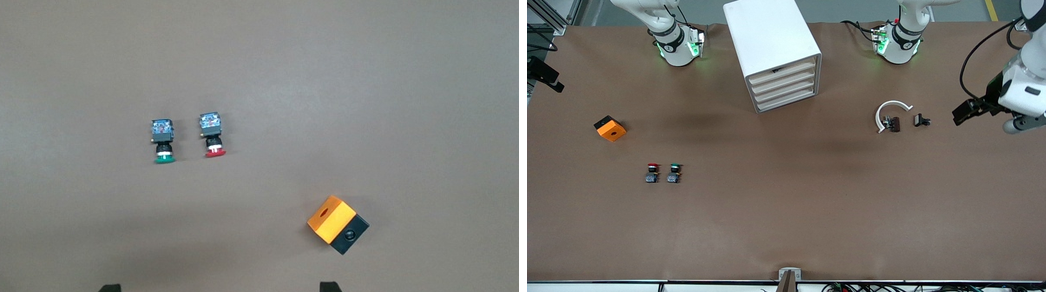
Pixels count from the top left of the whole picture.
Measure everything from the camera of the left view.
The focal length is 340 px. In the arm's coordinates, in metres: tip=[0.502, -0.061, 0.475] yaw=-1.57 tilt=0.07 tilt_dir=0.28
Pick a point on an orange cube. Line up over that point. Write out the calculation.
Orange cube: pixel (337, 224)
Where the gripper would land: (240, 184)
Error right in the image ≈ 0.169 m
Error up in the image ≈ -0.062 m
Image right, in the arm's axes = (cos(yaw), sin(yaw)) = (cos(-1.57), sin(-1.57)) = (0.001, -1.000)
Image up, in the arm's axes = (-sin(yaw), cos(yaw)) = (1.000, 0.001)
Move = error right * image right + error up * image up = 0.169 * (0.001, -1.000) + (-0.062) * (1.000, 0.001) = (-0.062, -0.169) m
Target = tip + move = (0.502, -0.061) + (-0.062, -0.169) = (0.440, -0.230) m
Distance to move = sqrt((-0.062)^2 + (-0.169)^2) = 0.180 m
Lined up already (within 0.02 m)? 0.180 >= 0.02, so no
